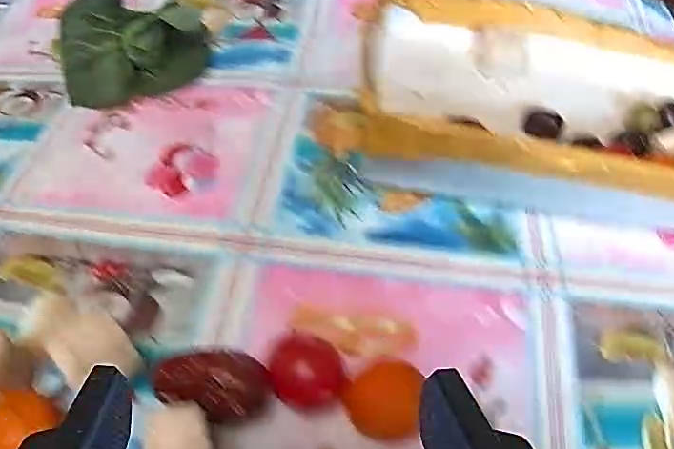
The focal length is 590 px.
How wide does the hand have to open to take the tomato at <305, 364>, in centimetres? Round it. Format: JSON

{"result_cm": 3}

